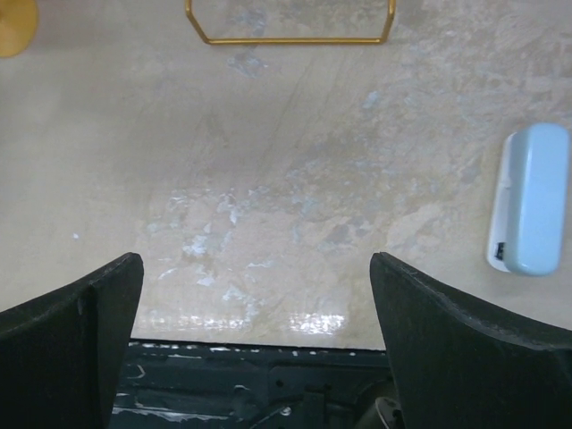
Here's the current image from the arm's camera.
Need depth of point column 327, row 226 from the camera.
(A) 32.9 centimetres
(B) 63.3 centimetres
(A)
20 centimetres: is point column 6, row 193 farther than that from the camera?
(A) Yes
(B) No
(A)
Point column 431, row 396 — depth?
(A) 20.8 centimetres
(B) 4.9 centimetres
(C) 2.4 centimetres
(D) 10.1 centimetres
(D)
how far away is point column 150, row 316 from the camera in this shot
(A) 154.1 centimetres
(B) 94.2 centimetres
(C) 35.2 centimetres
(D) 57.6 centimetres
(C)
